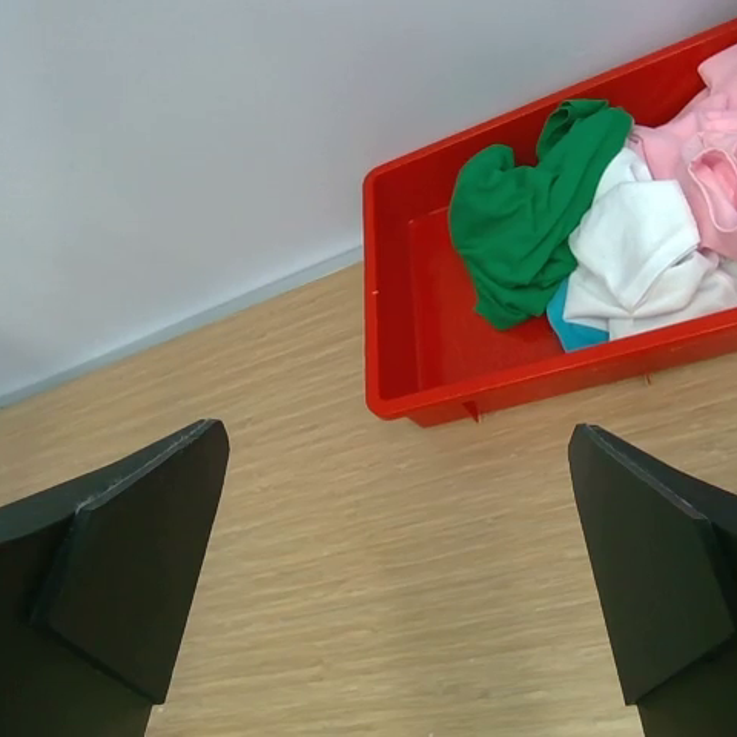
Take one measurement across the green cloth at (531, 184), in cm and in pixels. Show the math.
Real size: about 21.0 cm
Edge pixels: (479, 314), (564, 103)
Apparent size = sqrt((564 - 479)^2 + (314 - 103)^2) = 227 px
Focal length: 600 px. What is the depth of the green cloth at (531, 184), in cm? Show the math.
Depth = focal length * real size / apparent size = 600 * 21.0 / 227 = 55.5 cm
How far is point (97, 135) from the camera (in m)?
0.572
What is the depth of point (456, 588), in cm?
47.5
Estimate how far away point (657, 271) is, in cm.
43.4
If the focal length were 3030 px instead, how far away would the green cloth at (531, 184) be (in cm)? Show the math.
Depth = focal length * real size / apparent size = 3030 * 21.0 / 227 = 280.3 cm
